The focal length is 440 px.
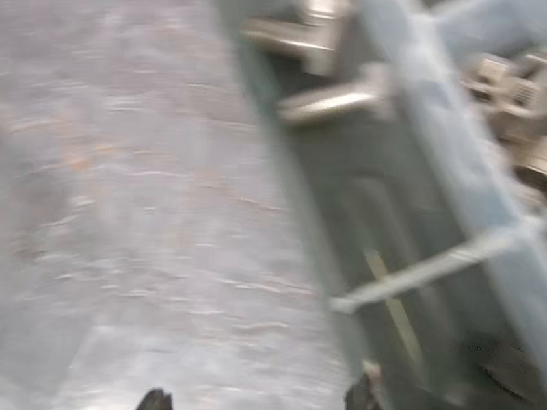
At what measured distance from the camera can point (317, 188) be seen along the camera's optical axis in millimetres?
206

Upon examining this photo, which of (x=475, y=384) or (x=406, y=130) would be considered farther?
(x=406, y=130)

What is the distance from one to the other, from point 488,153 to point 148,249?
0.15 meters

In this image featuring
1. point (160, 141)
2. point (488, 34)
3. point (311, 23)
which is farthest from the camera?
point (160, 141)

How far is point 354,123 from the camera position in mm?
210

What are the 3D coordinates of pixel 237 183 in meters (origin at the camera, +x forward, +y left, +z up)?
(0.214, 0.018, 0.011)

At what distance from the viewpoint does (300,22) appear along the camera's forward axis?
0.22 m

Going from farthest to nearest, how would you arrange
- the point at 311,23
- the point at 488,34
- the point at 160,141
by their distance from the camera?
the point at 160,141 > the point at 311,23 > the point at 488,34

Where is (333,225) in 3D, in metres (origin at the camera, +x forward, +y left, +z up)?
(0.202, -0.026, -0.008)

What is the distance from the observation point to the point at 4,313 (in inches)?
8.58

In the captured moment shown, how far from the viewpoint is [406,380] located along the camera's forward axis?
7.33 inches

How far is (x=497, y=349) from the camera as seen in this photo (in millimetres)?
183

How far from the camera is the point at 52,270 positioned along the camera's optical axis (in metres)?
0.22

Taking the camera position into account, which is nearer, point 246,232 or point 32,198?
point 246,232

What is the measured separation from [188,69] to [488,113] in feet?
0.48

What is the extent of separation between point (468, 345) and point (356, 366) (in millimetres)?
45

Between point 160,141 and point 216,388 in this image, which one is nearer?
point 216,388

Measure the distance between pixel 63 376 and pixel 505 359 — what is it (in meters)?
0.19

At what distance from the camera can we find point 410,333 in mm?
189

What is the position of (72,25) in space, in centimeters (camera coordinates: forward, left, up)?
(25.1, 12.1, 10.2)

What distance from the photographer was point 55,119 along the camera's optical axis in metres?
0.24

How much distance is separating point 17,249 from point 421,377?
0.660 ft

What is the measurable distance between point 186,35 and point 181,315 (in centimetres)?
13.9
